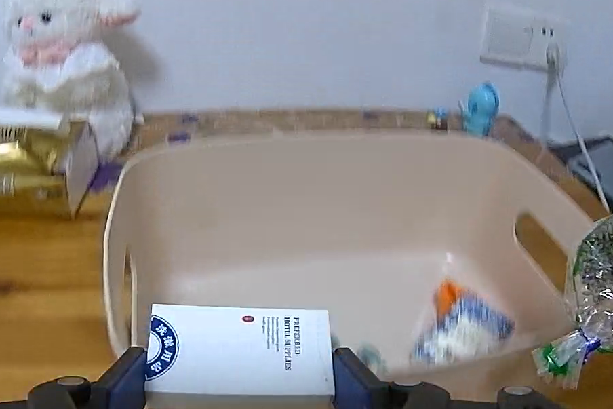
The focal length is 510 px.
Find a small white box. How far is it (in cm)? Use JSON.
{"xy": [207, 356], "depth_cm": 14.7}
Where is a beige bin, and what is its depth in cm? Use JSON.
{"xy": [354, 224], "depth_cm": 39.9}
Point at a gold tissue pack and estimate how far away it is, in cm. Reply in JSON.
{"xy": [4, 169], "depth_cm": 45.0}
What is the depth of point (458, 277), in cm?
40.6
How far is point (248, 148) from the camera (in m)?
0.35
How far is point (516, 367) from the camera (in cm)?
20.9
